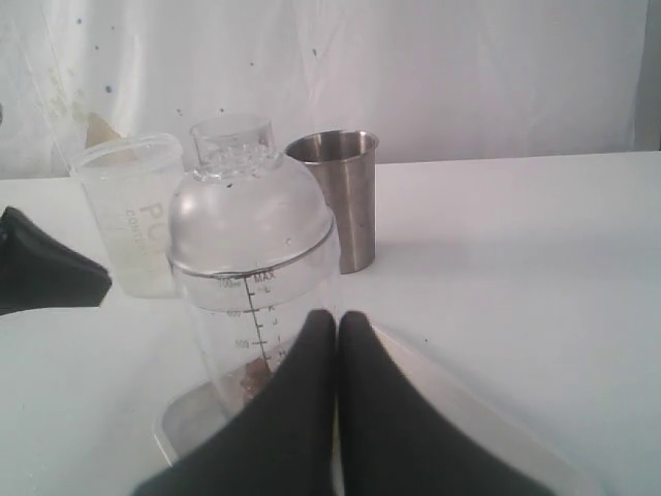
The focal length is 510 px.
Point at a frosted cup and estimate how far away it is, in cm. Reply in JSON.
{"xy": [129, 176], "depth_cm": 44.7}
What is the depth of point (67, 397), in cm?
40.1
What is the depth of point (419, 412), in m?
0.076
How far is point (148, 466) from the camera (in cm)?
33.1
